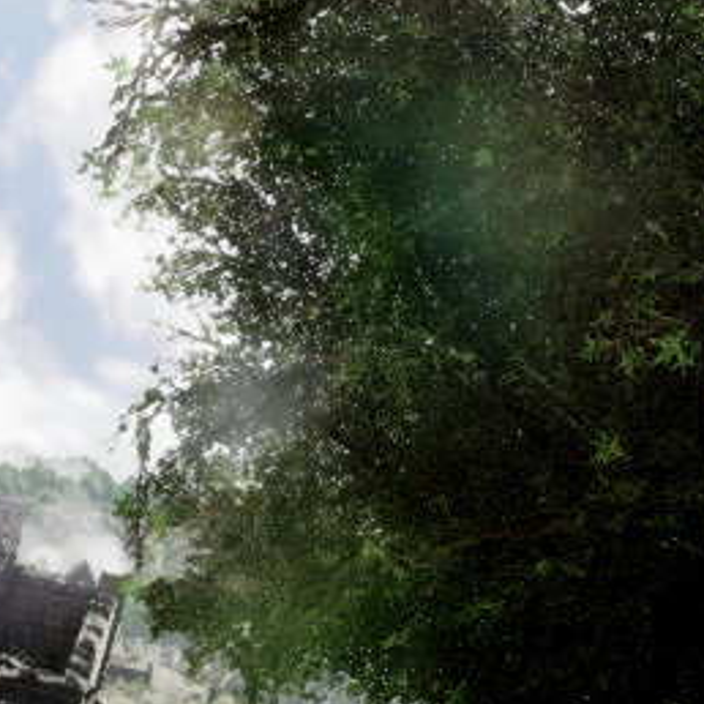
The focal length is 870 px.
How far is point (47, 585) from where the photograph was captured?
36.9 m

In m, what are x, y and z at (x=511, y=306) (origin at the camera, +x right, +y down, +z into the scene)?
(0.74, -0.24, 4.36)

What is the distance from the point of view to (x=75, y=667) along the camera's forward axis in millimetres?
28590

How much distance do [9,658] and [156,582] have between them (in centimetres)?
655

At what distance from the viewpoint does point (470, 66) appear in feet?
12.5

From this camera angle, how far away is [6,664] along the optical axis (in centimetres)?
2841

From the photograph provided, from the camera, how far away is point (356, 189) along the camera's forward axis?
13.8ft

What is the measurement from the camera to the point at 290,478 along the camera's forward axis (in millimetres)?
5286

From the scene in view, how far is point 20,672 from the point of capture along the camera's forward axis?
26975mm

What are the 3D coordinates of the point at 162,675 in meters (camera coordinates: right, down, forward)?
(-12.69, 20.83, 58.41)

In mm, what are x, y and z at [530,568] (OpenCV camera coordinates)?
(675, 836, 3735)

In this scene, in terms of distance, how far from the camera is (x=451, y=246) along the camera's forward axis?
13.6ft

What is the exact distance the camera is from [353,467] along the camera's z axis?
17.9 ft
